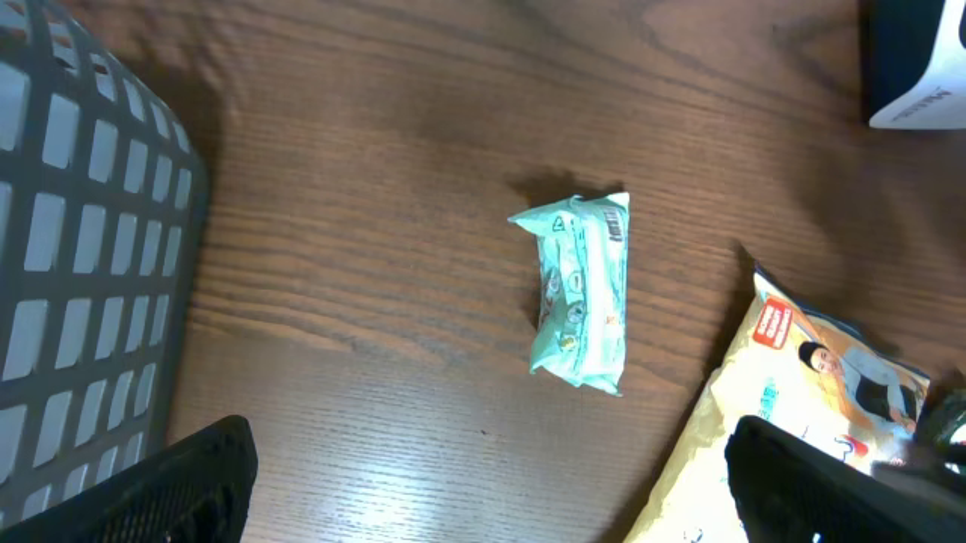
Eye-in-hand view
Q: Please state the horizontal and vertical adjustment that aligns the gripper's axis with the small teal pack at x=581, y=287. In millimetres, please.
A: You'd move 55 millimetres to the right and 59 millimetres down.
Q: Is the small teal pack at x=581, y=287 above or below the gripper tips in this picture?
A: In the picture, the small teal pack at x=581, y=287 is above the gripper tips.
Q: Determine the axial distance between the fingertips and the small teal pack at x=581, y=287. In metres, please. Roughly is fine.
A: 0.18 metres forward.
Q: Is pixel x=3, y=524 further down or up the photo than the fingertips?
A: In the photo, pixel x=3, y=524 appears further down.
